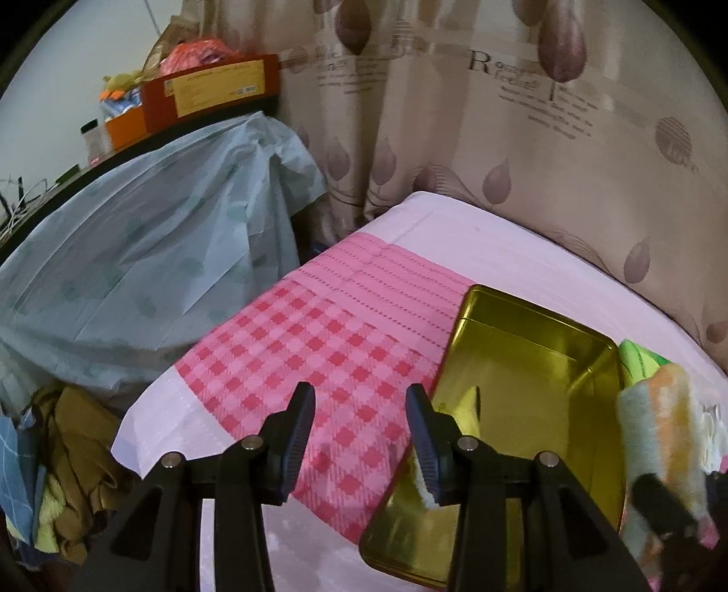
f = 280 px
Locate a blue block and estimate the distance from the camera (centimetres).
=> This image doesn't seem to have a blue block in it.
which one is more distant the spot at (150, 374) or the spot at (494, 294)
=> The spot at (150, 374) is the more distant one.
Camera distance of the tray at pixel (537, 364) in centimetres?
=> Close to 23.3 centimetres.
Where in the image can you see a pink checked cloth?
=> (318, 345)
